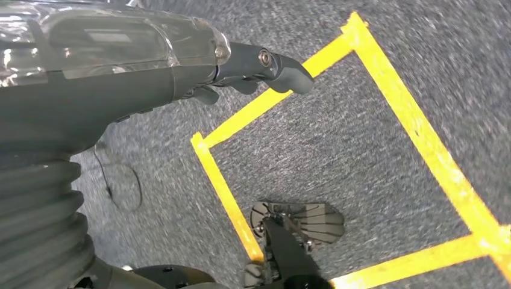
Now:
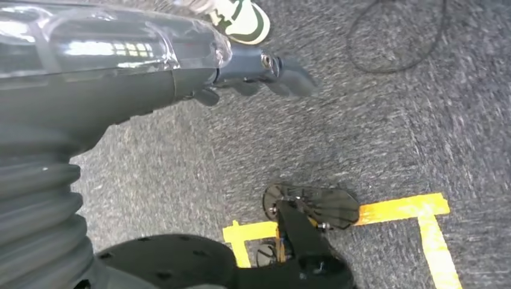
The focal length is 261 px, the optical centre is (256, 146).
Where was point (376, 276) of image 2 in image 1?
out of view
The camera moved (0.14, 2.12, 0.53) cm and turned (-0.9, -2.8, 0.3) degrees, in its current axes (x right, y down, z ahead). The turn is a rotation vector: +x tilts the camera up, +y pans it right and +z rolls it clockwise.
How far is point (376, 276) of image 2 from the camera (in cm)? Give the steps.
Same point in image 1: out of view, so can't triangulate
Depth by eye ≈ 41.3 cm
